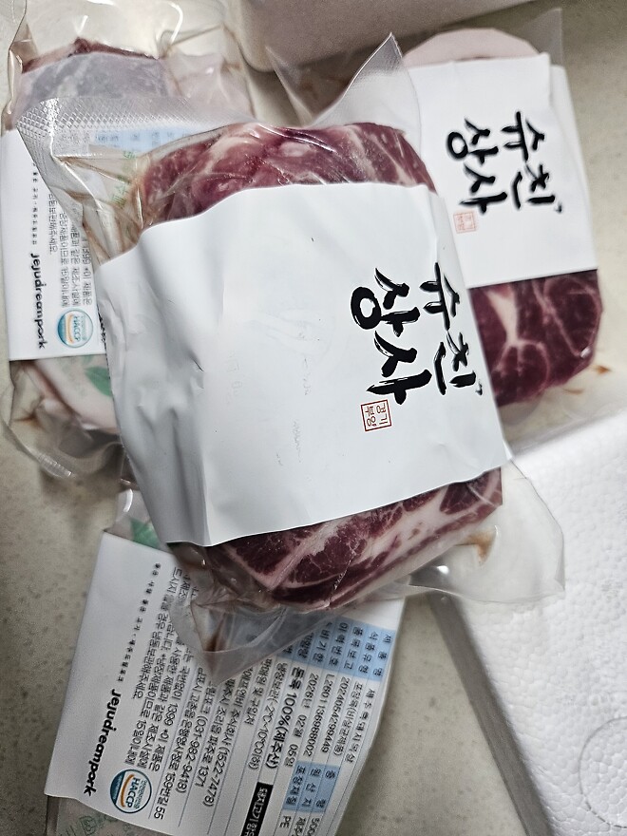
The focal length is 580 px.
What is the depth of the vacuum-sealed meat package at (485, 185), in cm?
27.7
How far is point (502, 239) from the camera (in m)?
0.256
